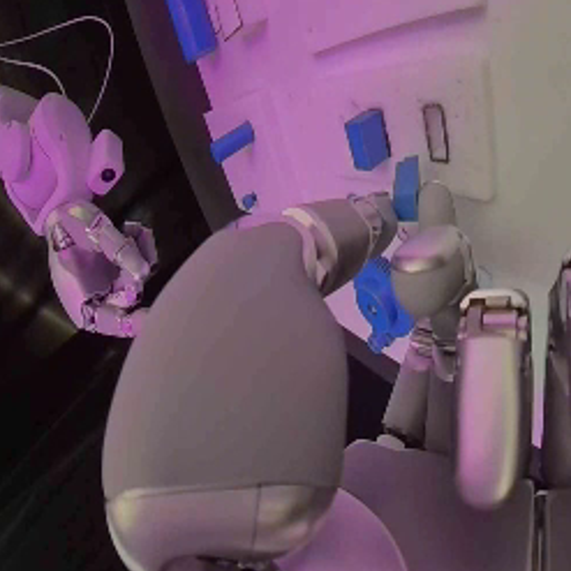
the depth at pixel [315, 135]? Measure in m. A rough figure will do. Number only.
0.21
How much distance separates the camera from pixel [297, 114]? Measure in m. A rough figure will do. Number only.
0.22
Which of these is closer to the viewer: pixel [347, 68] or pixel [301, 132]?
pixel [347, 68]
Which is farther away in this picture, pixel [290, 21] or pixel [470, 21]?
pixel [290, 21]
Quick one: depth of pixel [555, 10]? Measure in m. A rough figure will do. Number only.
0.06
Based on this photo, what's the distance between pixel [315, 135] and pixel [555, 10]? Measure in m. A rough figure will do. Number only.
0.16
